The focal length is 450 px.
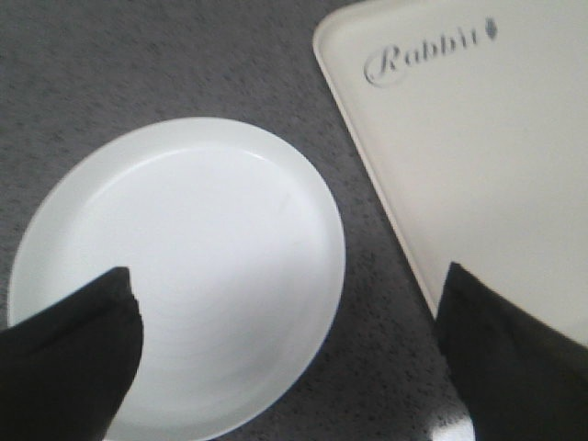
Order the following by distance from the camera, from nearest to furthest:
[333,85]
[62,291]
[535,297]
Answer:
[535,297] → [62,291] → [333,85]

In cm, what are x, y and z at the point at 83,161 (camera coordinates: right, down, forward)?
(-14.4, -2.6, 30.8)

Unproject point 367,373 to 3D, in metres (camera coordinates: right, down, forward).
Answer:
(0.038, 0.089, 0.234)

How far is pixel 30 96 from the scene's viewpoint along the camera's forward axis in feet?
1.09

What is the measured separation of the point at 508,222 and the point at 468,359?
184 millimetres

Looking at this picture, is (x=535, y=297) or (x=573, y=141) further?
(x=573, y=141)

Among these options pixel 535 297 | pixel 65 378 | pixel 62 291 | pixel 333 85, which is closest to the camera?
pixel 65 378

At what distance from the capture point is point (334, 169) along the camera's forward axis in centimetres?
28.6

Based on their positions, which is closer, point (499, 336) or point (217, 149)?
point (499, 336)

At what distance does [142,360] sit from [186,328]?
28mm

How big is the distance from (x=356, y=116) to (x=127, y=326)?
0.23 m

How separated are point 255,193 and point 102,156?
0.327ft

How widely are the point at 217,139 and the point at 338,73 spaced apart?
97 millimetres

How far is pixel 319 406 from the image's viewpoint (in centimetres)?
22.9

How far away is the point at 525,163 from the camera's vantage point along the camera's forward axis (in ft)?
0.89

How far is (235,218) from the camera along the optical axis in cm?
27.7

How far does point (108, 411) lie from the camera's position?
0.09m

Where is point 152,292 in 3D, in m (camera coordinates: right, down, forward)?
(-0.082, 0.053, 0.261)

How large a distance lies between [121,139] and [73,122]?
0.06 metres

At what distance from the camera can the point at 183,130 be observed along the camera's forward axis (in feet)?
0.95

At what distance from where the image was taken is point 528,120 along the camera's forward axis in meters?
0.28

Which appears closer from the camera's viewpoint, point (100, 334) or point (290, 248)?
point (100, 334)

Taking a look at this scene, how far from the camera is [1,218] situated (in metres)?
0.30
